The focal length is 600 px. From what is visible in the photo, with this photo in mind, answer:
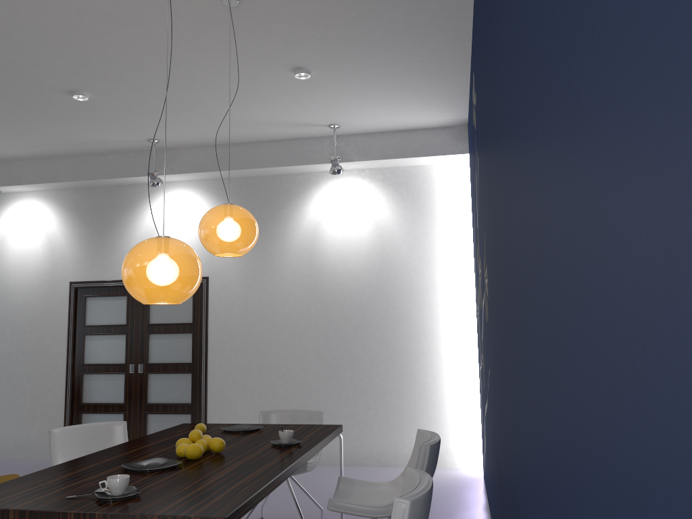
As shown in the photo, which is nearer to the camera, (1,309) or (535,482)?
(535,482)

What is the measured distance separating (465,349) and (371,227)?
1643mm

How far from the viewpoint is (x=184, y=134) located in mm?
6314

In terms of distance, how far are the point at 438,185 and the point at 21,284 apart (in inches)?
202

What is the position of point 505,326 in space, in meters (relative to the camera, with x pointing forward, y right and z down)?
(2.41, 0.64, 0.27)

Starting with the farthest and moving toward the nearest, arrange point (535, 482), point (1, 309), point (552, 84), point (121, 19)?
point (1, 309)
point (121, 19)
point (535, 482)
point (552, 84)

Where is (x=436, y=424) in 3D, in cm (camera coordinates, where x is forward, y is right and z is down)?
(619, 94, 170)

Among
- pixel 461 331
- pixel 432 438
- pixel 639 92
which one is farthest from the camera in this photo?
pixel 461 331

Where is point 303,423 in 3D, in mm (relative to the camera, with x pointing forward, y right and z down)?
(4593, -329, 1256)

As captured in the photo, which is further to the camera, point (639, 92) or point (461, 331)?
point (461, 331)

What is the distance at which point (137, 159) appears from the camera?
270 inches

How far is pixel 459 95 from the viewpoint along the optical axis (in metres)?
5.42

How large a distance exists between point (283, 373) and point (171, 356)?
135 cm

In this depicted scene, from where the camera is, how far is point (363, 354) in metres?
6.42

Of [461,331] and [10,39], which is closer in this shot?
[10,39]

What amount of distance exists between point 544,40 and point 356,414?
5.59m

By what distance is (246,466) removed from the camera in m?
2.73

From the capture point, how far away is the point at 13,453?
7.03m

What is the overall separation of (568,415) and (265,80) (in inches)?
176

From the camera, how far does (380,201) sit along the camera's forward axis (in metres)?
6.59

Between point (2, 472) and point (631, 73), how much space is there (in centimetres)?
731

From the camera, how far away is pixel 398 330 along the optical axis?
638 cm

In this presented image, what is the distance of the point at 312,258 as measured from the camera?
6.65 metres
